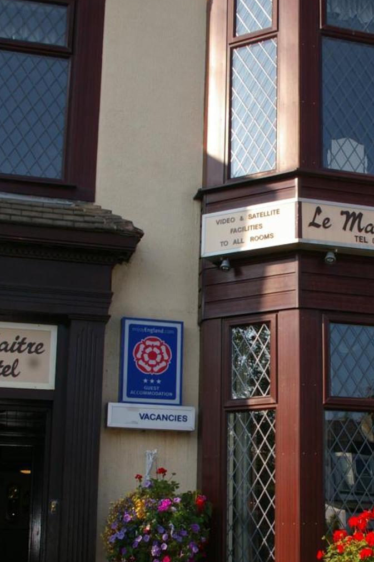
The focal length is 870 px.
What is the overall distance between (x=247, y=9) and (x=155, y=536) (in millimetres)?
5486

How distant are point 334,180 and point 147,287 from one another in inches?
82.9

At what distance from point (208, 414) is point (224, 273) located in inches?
54.7

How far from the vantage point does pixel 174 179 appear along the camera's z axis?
906cm

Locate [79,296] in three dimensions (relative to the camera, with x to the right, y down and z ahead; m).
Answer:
(-1.01, 0.16, 8.27)

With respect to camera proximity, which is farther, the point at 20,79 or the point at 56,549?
the point at 20,79

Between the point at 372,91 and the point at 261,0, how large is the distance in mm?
1515

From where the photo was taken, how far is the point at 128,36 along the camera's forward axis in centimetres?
942

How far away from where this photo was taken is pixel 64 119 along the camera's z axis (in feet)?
30.0

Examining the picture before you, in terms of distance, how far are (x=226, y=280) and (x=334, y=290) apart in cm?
107

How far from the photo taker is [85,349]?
821 cm

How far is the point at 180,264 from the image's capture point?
883 centimetres

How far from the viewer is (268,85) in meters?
8.95

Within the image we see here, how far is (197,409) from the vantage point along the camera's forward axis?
27.6 feet

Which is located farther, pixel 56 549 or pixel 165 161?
pixel 165 161

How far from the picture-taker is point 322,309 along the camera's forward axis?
8.05m

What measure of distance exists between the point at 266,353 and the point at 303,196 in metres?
1.53

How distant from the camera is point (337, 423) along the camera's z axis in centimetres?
786

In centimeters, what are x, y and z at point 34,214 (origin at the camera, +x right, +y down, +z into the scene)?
(-138, -59, 815)

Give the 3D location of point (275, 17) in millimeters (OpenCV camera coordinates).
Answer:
(914, -2655, 9084)
